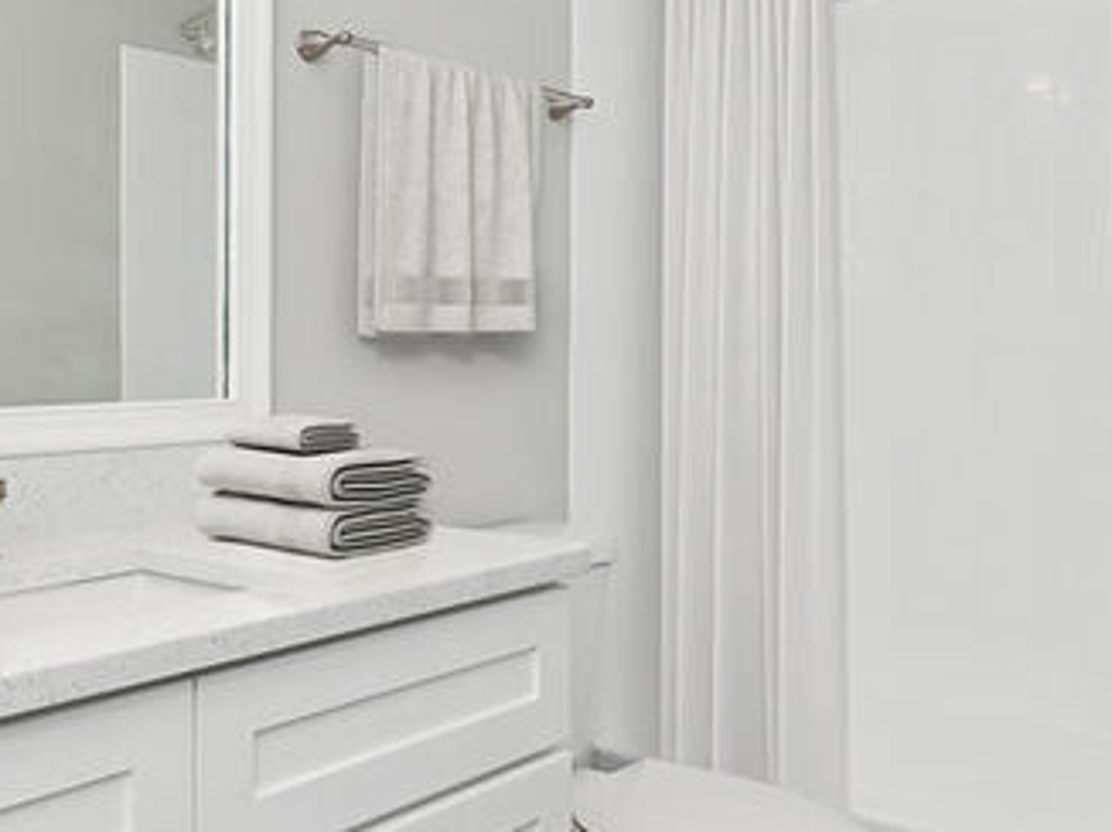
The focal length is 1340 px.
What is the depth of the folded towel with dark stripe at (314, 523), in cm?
154.0
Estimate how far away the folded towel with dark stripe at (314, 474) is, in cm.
154.1
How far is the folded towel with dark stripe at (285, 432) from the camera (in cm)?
158.4
